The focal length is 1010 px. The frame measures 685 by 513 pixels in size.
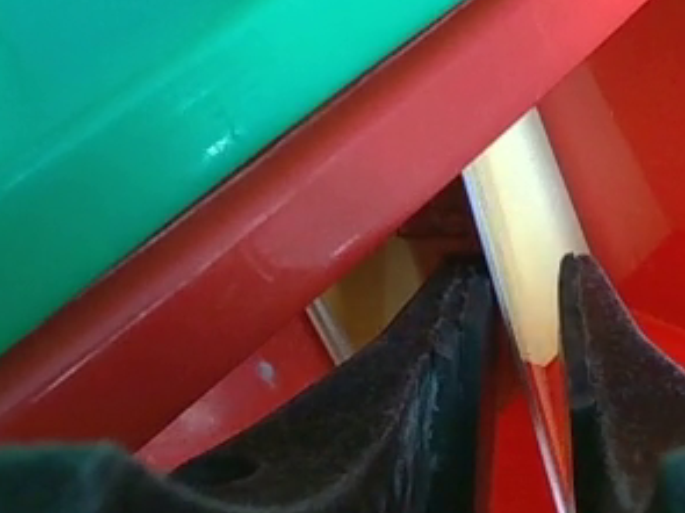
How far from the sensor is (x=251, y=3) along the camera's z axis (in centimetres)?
7.3

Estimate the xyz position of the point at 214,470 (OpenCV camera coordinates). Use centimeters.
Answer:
(-0.9, 1.5, 7.7)

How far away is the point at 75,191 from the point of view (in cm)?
7.0

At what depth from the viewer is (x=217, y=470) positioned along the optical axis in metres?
0.077

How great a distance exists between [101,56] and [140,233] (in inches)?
0.53

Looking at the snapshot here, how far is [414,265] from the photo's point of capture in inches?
6.01

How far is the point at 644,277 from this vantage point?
0.572 ft

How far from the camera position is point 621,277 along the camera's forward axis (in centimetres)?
17.8

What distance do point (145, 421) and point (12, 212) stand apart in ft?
0.056

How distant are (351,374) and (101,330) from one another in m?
0.034

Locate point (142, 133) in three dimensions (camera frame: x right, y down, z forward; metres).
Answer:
(-0.013, -0.008, 0.071)

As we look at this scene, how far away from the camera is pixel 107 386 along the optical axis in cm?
7.2

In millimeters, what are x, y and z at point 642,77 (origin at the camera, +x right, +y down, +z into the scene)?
(45, -27, 146)

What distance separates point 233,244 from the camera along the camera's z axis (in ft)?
0.241

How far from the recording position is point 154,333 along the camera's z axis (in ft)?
0.236
